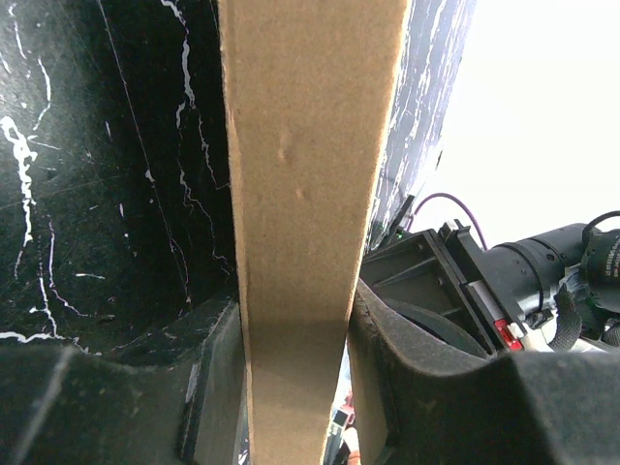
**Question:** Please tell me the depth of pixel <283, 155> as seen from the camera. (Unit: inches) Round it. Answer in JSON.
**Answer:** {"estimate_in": 3}

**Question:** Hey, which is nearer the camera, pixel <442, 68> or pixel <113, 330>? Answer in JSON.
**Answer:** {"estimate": "pixel <113, 330>"}

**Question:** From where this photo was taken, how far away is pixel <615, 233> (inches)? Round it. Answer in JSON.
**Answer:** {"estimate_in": 10}

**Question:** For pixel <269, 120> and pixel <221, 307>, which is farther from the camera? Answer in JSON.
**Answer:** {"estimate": "pixel <221, 307>"}

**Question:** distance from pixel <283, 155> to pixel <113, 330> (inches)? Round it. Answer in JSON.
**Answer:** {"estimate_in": 3}

